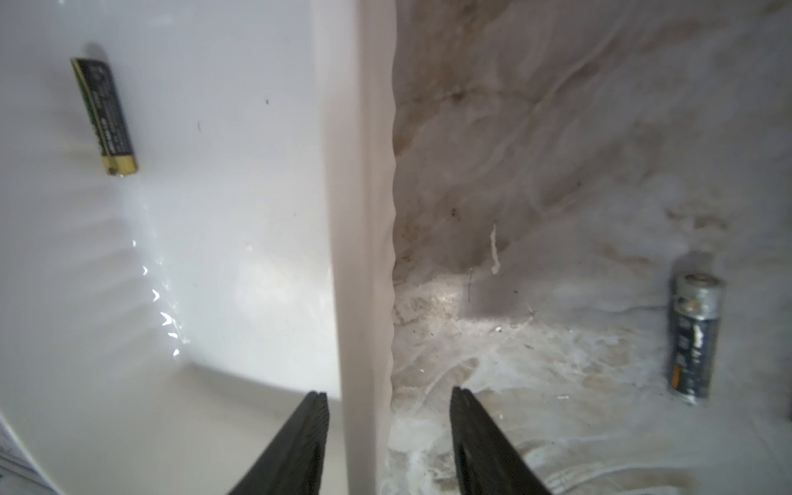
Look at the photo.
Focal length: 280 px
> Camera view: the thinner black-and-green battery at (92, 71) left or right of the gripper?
Left.
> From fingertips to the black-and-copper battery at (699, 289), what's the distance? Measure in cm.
10.0 cm.
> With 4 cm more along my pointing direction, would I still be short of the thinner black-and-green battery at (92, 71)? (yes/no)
Yes.
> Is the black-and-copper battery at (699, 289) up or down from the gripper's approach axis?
Up.
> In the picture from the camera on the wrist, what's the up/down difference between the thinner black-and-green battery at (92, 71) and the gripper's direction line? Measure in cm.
Up: 9.7 cm.
